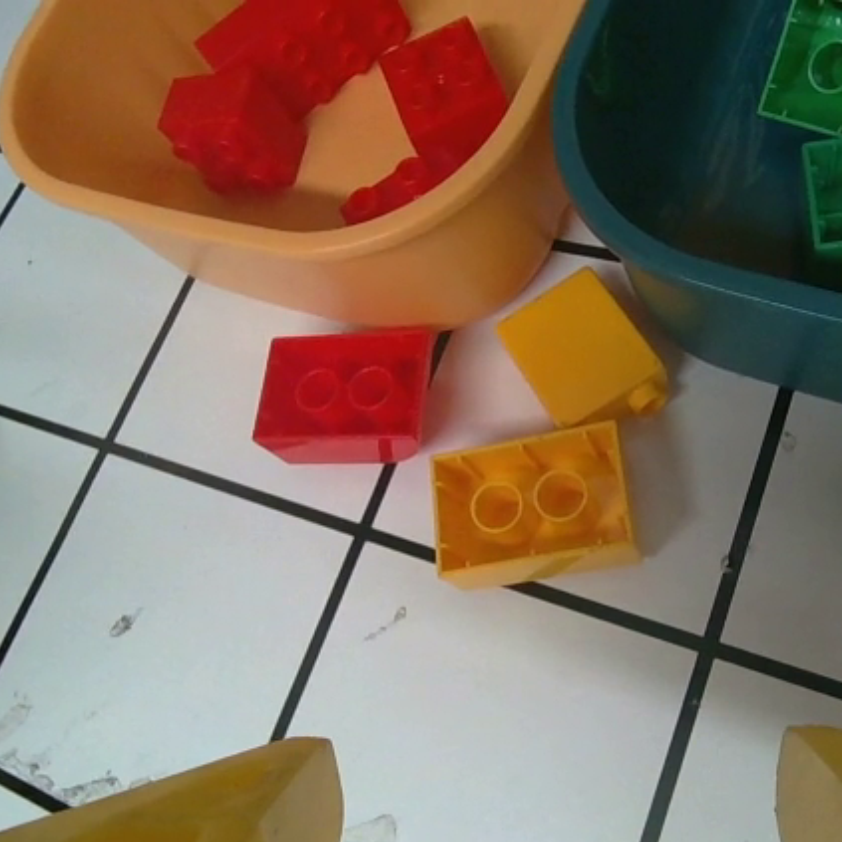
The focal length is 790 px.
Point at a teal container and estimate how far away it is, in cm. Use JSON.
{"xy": [837, 339], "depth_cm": 14.8}
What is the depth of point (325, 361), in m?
0.217
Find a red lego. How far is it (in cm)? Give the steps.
Position in the image: (343, 395)
Edge pixels: (345, 335), (345, 462)
Span in the image = 462 − 335 = 127 px
True span ≈ 3.5 cm
Depth = focal length × true span / span in the image = 790 × 3.5 / 127 = 21.8 cm
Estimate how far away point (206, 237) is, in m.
0.183
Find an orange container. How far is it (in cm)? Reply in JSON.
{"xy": [361, 269], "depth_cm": 18.2}
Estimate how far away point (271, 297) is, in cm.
23.5
